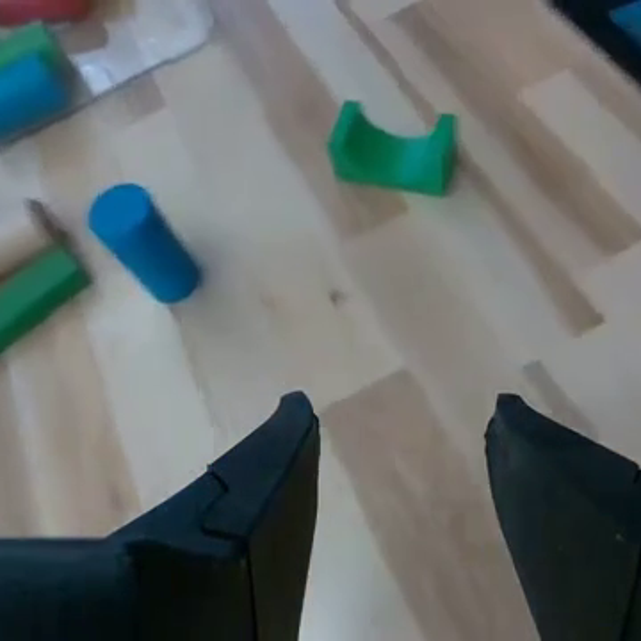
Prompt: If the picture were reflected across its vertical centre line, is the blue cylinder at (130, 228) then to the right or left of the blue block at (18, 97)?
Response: Left.

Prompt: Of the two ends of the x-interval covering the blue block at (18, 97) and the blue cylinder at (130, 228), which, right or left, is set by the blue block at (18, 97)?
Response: Left.

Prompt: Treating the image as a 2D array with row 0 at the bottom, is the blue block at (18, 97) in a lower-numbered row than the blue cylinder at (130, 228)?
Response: No.

